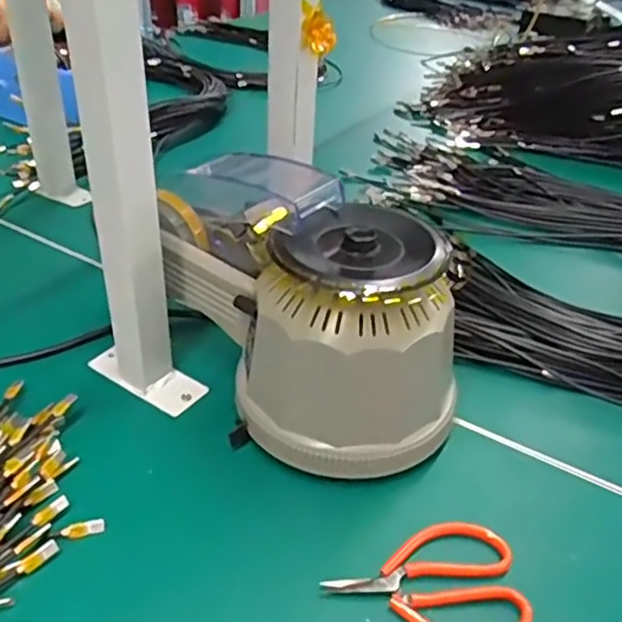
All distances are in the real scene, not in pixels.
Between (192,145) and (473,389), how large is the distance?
67.2 centimetres

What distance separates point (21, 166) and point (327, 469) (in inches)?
22.97

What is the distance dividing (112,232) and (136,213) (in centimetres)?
2.0

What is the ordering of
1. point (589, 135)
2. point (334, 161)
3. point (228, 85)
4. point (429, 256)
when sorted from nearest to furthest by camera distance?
point (429, 256) → point (334, 161) → point (589, 135) → point (228, 85)

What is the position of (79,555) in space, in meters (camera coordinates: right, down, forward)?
(-0.138, 0.146, 0.388)

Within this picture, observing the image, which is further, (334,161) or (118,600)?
(334,161)

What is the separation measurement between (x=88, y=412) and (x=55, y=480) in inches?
2.60

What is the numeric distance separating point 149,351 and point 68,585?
0.563 ft

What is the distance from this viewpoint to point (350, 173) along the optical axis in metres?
0.87

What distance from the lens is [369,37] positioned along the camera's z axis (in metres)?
1.56

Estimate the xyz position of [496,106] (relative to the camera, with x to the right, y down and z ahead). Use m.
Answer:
(0.294, -0.324, 1.031)

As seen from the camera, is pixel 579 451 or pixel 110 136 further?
pixel 579 451

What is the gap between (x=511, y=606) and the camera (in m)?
0.38

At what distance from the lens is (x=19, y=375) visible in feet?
1.69

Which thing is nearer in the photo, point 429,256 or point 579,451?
point 429,256

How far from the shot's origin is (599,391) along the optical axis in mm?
514

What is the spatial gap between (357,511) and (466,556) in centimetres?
7.4

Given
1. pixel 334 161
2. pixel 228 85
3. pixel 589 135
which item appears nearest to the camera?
pixel 334 161

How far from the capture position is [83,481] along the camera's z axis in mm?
432

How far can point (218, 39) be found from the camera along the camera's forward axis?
1450 millimetres

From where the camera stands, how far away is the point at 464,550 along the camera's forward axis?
40.0 cm

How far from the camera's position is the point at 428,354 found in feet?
1.46

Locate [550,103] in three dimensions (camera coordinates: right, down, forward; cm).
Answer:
(38.4, -33.3, 104.3)
